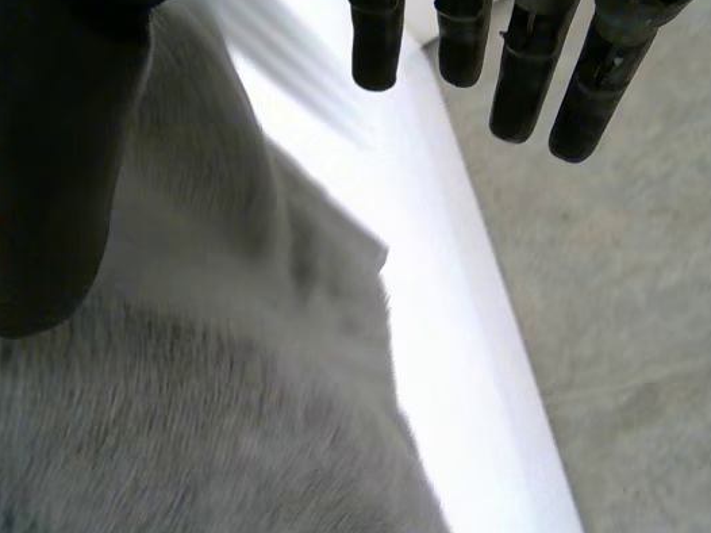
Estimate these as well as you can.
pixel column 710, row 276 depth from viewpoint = 56.5 centimeters.
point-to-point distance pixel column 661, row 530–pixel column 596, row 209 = 35.9 centimeters.
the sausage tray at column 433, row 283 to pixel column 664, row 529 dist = Not in view.
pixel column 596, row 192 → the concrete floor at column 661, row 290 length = 13.5 centimeters.
